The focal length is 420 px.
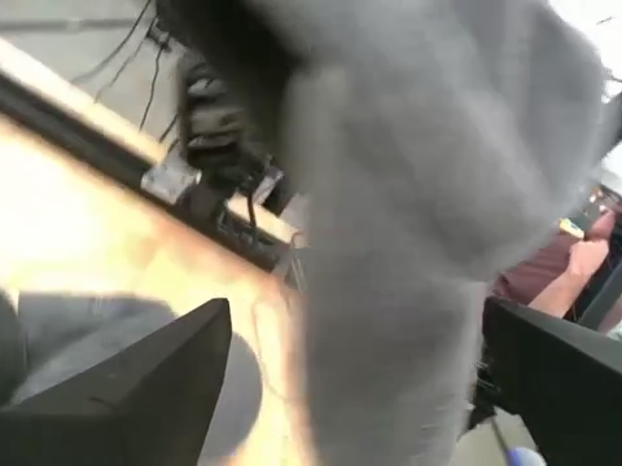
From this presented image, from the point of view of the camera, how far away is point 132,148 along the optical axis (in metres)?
0.581

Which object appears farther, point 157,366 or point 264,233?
point 264,233

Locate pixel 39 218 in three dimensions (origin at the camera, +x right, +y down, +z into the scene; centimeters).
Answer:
(-26.9, -1.5, 41.6)

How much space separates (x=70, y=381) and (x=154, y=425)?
15 millimetres

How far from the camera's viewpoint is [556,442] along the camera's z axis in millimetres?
79

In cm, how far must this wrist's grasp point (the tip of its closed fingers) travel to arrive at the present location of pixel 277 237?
54.0

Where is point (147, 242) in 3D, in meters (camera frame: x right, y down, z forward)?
(-0.189, 0.011, 0.484)

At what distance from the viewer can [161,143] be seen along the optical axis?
26.16 inches

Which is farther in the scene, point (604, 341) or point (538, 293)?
point (538, 293)

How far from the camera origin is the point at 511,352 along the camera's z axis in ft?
0.305

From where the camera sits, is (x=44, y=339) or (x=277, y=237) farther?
(x=277, y=237)

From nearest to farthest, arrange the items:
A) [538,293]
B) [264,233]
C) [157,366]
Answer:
[157,366] < [264,233] < [538,293]

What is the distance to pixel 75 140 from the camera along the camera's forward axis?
51.6 centimetres

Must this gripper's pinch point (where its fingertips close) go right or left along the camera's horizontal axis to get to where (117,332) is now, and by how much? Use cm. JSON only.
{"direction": "left", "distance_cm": 15.4}

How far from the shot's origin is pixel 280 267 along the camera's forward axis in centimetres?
59.7

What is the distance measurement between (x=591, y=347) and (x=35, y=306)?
1.129ft

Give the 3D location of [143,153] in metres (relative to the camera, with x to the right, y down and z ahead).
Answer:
(-0.234, -0.111, 0.586)

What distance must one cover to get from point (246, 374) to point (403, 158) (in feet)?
1.084

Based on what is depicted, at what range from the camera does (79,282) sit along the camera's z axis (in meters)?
0.390

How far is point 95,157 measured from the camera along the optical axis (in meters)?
0.517

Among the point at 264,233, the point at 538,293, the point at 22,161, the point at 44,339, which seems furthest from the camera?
the point at 538,293

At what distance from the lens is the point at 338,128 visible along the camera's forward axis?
0.080m

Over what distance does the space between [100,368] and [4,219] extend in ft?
1.341

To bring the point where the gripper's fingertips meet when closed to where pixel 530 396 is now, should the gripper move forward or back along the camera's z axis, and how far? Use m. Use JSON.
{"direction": "back", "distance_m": 0.023}

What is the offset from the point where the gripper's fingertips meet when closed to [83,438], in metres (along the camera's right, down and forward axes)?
(-0.039, 0.005, -0.058)

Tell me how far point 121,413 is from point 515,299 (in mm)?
1482
